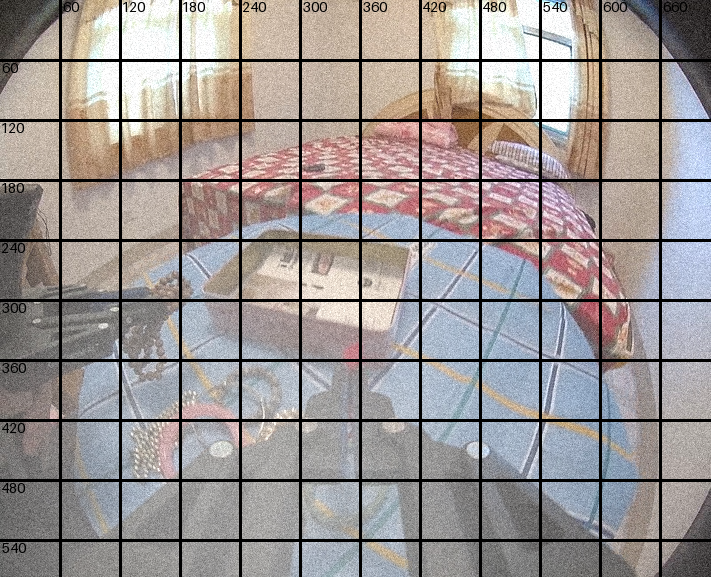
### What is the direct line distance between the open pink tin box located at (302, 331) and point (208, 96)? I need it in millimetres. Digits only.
2100

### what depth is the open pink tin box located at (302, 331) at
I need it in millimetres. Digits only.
234

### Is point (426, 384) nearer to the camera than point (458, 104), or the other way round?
point (426, 384)

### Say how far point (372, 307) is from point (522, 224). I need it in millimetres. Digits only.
474

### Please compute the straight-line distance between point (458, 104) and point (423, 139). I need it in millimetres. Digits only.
575

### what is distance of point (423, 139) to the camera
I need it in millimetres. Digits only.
1647

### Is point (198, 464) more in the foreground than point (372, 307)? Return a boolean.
True

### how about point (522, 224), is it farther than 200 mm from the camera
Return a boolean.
True

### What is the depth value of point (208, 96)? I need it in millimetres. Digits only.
1339

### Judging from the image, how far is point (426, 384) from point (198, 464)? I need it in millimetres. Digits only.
201

